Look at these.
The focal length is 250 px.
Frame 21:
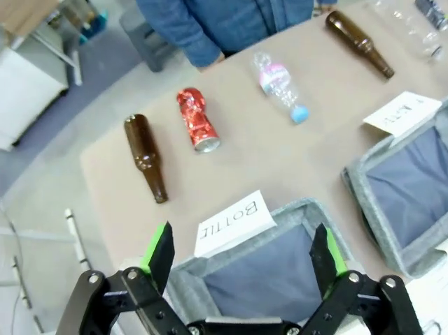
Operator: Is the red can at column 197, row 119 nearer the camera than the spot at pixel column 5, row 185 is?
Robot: yes
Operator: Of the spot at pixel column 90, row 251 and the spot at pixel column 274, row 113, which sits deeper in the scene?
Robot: the spot at pixel column 90, row 251
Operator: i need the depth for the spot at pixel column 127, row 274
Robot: approx. 0.094 m
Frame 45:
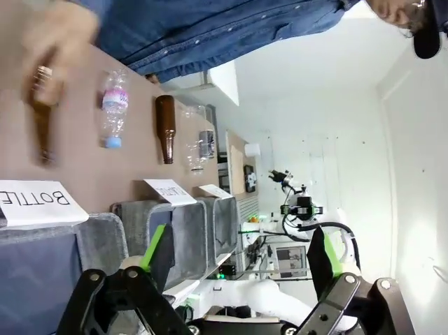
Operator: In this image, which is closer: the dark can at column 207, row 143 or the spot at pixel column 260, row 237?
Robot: the dark can at column 207, row 143
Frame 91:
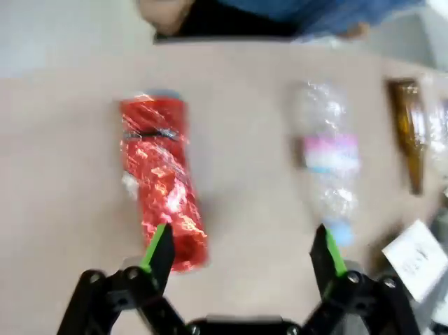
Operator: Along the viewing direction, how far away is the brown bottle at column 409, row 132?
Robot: approx. 0.326 m
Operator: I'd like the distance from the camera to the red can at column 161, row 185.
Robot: approx. 0.169 m
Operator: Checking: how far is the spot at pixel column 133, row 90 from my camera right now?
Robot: approx. 0.196 m
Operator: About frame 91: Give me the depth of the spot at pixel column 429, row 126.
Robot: approx. 0.417 m
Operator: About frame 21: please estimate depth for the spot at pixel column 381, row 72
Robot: approx. 0.424 m
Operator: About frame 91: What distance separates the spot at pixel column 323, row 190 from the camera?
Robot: approx. 0.251 m
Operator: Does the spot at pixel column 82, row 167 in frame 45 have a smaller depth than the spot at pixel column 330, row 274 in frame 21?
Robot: no
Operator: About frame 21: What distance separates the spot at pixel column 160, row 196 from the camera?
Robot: approx. 0.470 m
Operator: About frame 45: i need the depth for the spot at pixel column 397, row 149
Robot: approx. 2.712 m
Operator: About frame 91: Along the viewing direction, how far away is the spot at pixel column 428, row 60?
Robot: approx. 2.018 m
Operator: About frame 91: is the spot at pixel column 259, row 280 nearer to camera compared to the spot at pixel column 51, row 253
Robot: no
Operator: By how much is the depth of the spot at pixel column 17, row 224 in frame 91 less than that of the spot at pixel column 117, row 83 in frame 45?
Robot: 0.323 m
